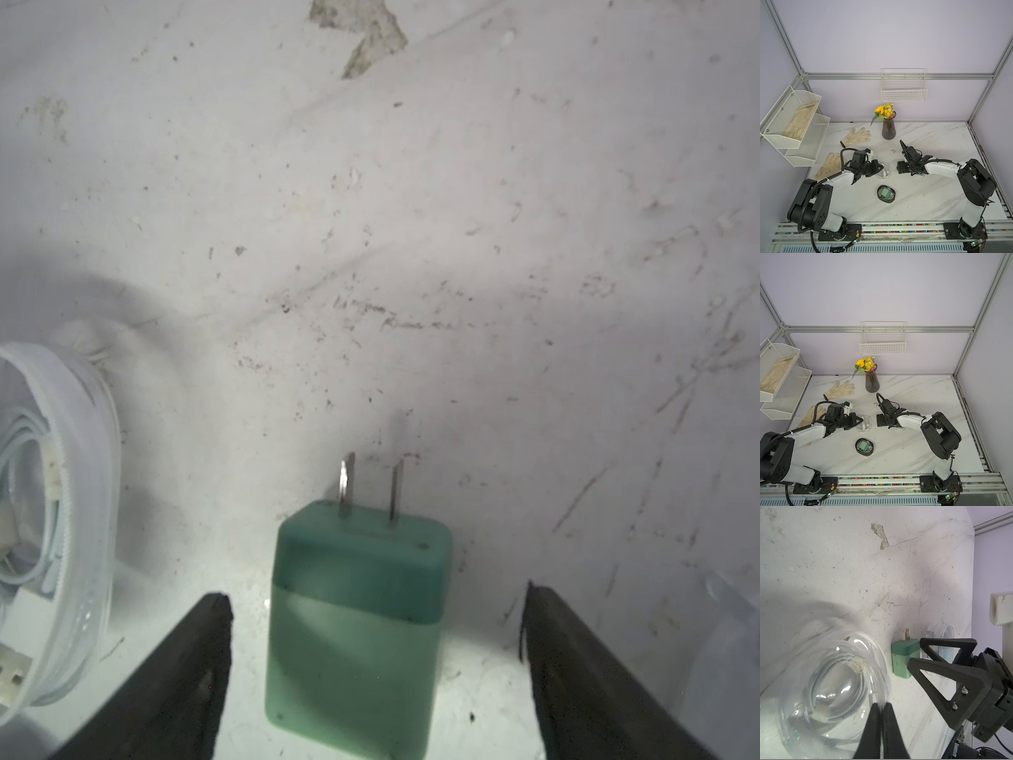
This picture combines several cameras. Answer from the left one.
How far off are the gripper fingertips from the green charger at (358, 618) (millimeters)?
6 millimeters
